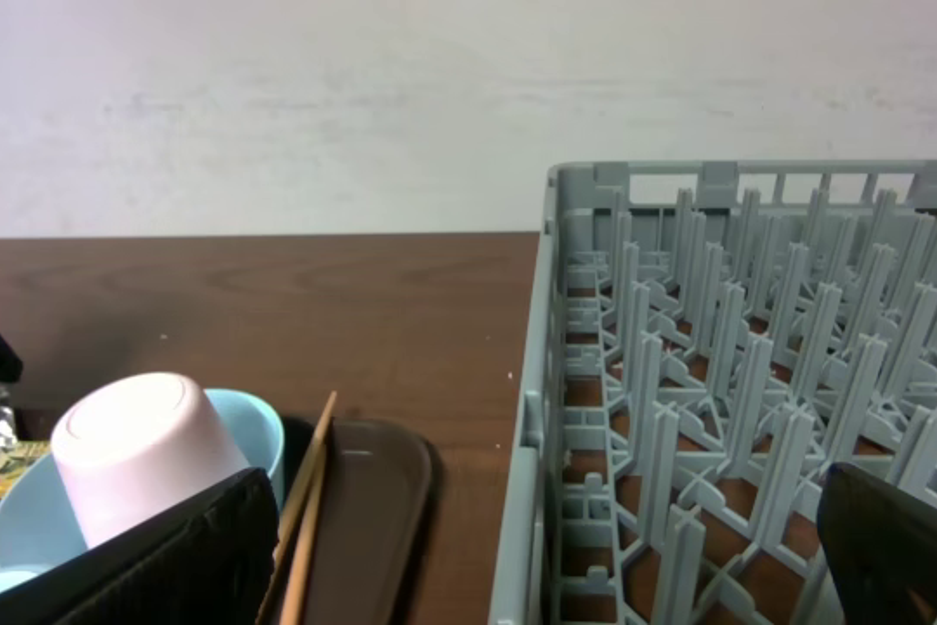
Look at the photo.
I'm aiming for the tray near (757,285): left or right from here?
Right
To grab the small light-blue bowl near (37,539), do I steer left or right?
Left
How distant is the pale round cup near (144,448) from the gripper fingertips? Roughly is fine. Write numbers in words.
Eight inches
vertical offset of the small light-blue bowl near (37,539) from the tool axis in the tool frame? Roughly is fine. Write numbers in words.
Down five inches
